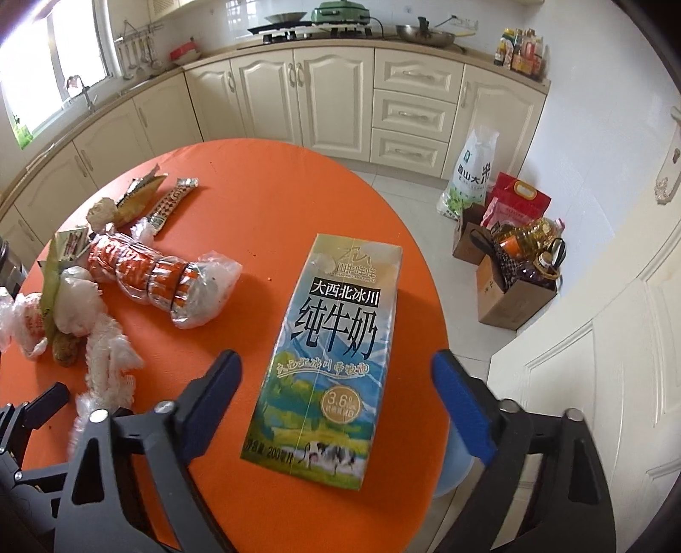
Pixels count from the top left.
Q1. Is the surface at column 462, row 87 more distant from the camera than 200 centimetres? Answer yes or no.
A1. No

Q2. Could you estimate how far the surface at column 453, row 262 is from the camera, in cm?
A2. Roughly 100.6 centimetres.

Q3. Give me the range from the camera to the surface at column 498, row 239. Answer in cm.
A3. The surface at column 498, row 239 sits about 73.8 centimetres away.

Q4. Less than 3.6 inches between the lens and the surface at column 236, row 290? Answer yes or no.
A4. No

